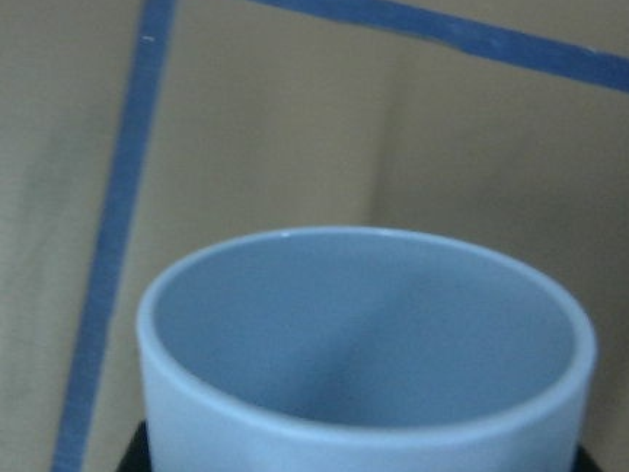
How far is pixel x=5, y=67 beyond pixel x=507, y=426 as seen from the camera?
[A] 5.7 inches
[B] 3.6 inches
B
Quick check: how far is pixel x=507, y=426 from pixel x=63, y=112?
[A] 1.3 inches
[B] 6.3 inches
[C] 2.9 inches
[D] 0.6 inches
B
What's the distance from my viewpoint to pixel x=584, y=434?
[A] 4.3 inches
[B] 8.8 inches
B
Please tell me the depth of pixel x=239, y=54 as seen from the camera.
[A] 8.1 inches
[B] 13.3 inches
A
Can you tell how far pixel x=427, y=75 is from the camera?
[A] 8.1 inches
[B] 4.4 inches
[C] 15.2 inches
A
Looking at this photo, what's the depth of pixel x=63, y=112?
[A] 3.7 inches
[B] 8.1 inches
[C] 38.0 inches
[D] 17.6 inches
B
Is pixel x=463, y=15 less than 20 inches away from where the picture was taken?
[A] No
[B] Yes
B
